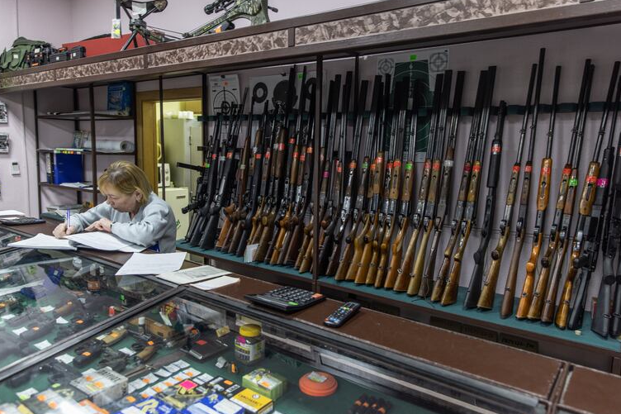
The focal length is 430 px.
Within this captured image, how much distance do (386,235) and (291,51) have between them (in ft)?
3.77

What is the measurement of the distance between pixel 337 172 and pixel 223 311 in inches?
68.1

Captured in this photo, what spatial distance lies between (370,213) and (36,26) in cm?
448

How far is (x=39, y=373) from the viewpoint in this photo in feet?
3.03

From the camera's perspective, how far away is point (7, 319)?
4.14 ft

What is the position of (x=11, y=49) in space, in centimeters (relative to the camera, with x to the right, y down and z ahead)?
(-307, -162, 441)

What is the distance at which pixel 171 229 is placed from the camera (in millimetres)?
2157

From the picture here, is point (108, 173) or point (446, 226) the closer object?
point (108, 173)

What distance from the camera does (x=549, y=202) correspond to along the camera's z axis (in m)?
2.23

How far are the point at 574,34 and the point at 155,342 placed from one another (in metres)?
2.33

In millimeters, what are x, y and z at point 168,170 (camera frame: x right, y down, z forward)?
(-1677, -428, 5074)

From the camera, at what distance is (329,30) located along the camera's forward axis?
2.17 metres

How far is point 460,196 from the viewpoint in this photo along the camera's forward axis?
235 cm

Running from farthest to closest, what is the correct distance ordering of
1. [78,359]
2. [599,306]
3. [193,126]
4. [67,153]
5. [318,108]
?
[193,126] > [67,153] > [318,108] > [599,306] > [78,359]

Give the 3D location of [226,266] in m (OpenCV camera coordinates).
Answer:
(-0.68, 0.48, 3.51)

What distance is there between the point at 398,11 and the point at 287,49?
2.14ft

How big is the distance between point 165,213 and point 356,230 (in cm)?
111

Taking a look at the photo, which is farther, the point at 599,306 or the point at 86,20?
the point at 86,20

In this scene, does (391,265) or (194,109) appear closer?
(391,265)

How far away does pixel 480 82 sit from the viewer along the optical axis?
2347 millimetres

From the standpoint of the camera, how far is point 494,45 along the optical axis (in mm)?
2366

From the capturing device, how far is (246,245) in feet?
9.91

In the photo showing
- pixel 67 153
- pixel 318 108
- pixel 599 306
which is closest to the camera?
pixel 599 306
